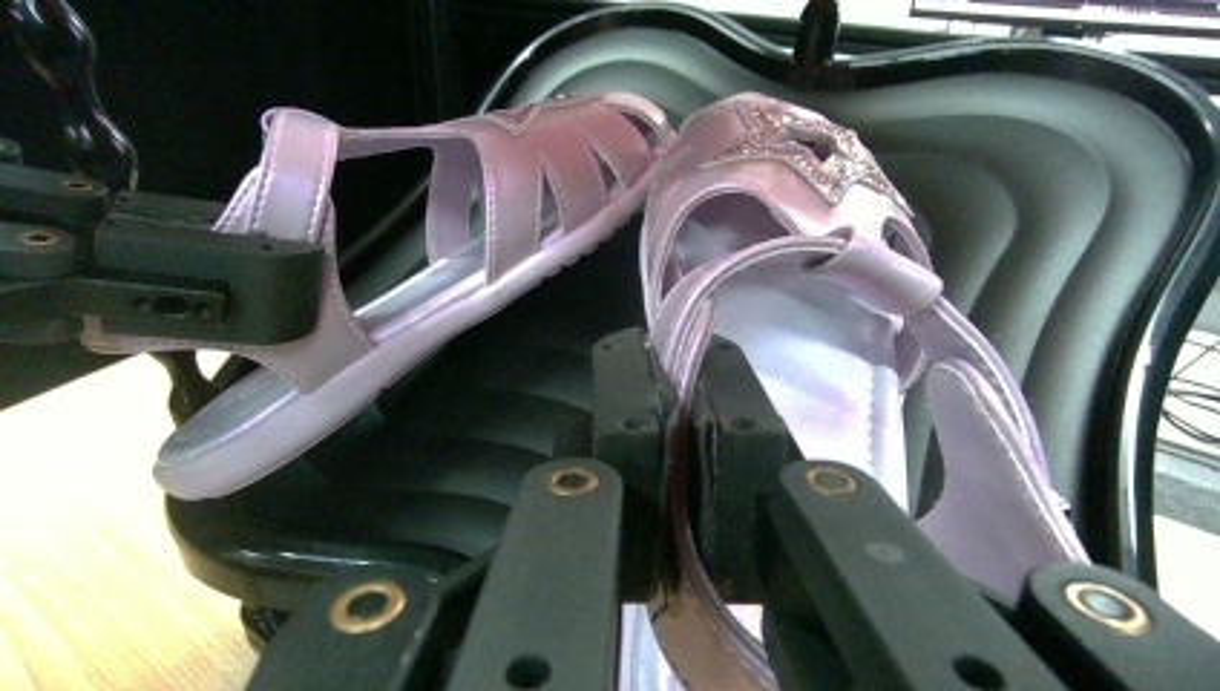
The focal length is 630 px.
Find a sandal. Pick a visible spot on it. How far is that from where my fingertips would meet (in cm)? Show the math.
Where the fingertips would meet: at (657, 380), depth ~ 11.2 cm
Sandal: at (545, 165), depth ~ 17.5 cm
Ahead = object depth - fingertip depth = 17.5 - 11.2 = 6.3 cm
Right of the fingertips ~ -2.6 cm
Down from the fingertips ~ -5.6 cm
Distance = sqrt(ahead**2 + right**2 + down**2) = sqrt(6.3**2 + (-2.6)**2 + (-5.6)**2) = 8.8 cm
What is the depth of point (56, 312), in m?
0.121
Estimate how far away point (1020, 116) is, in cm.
22.1
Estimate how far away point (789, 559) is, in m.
0.068
